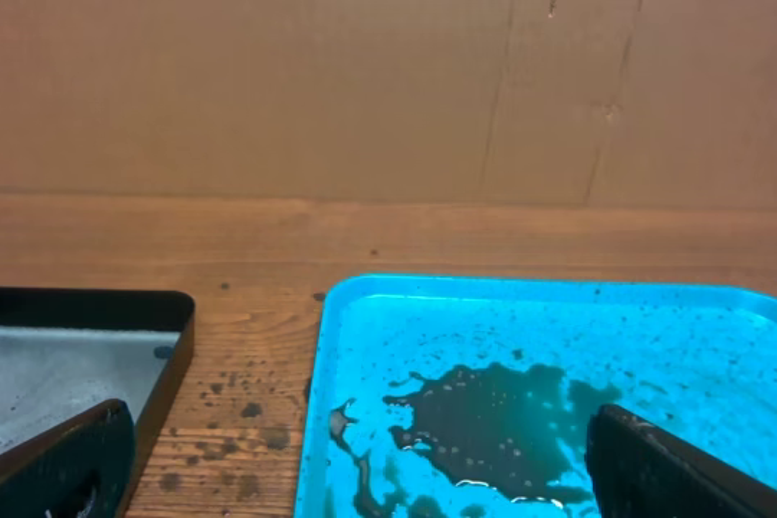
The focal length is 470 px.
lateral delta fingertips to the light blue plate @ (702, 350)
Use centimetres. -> right 27.1 cm
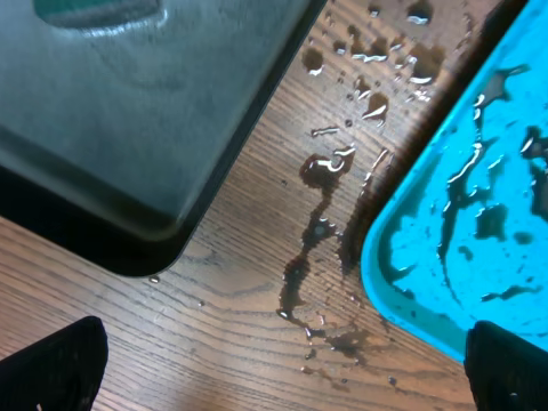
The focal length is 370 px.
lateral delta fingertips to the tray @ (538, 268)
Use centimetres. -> right 16.2 cm
